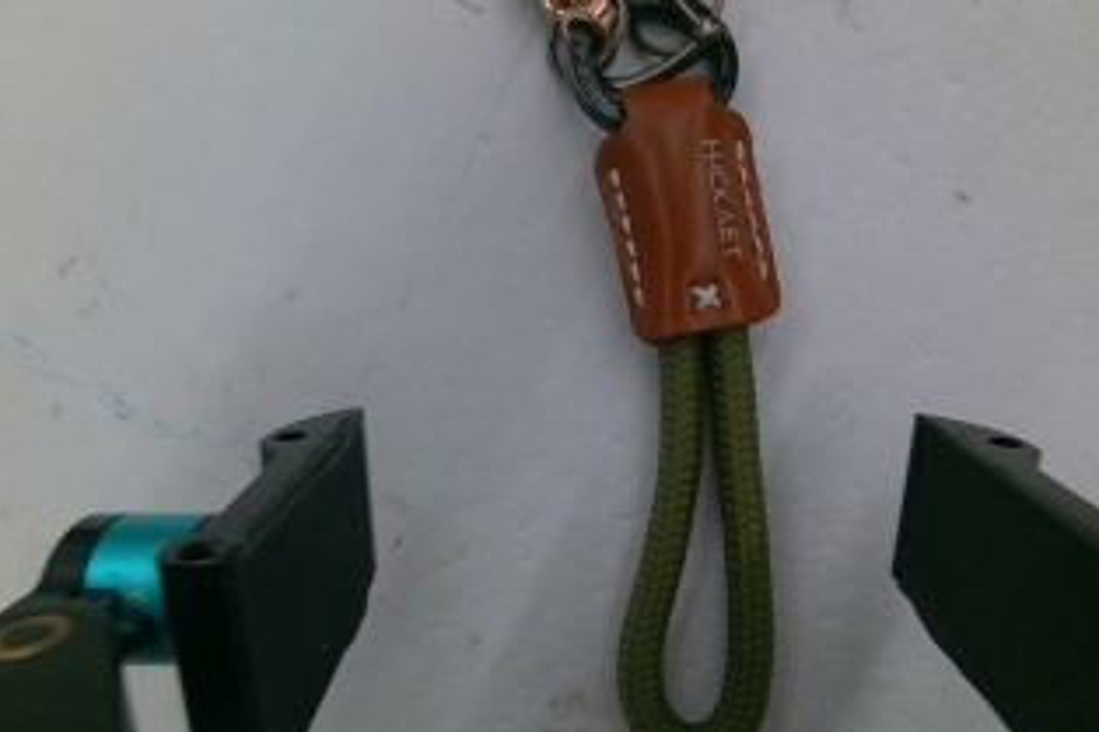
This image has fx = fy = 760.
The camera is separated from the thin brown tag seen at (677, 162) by 4 inches.
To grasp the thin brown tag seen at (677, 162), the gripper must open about 1 inch.
